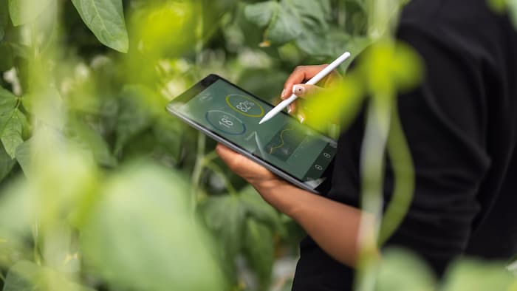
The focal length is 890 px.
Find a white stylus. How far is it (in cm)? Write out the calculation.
Location: (308, 83)
Edges: (258, 123), (349, 52)
Size in pixels = √((349 − 258)² + (123 − 52)²) = 115 px
Real size ≈ 15.5 cm
Depth = focal length × real size / size in pixels = 890 × 15.5 / 115 = 120.0 cm
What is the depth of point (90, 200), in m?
0.649
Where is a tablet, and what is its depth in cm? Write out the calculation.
Location: (254, 138)
Edges: (185, 92), (329, 170)
Size in pixels = √((329 − 185)² + (170 − 92)²) = 164 px
Real size ≈ 23.5 cm
Depth = focal length × real size / size in pixels = 890 × 23.5 / 164 = 127.5 cm
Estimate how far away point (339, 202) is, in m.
1.090
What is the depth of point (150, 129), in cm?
156.6
